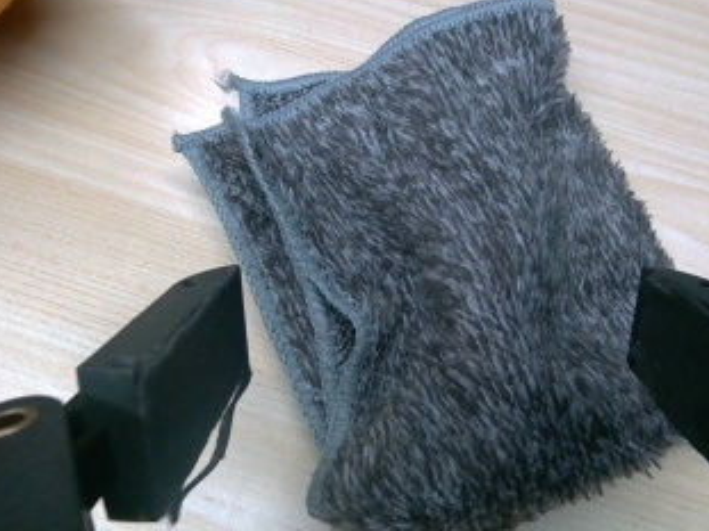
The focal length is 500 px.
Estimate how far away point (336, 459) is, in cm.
12.1
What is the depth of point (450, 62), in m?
0.156
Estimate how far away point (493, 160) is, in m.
0.138
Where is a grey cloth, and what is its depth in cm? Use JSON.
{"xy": [450, 247], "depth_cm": 13.0}
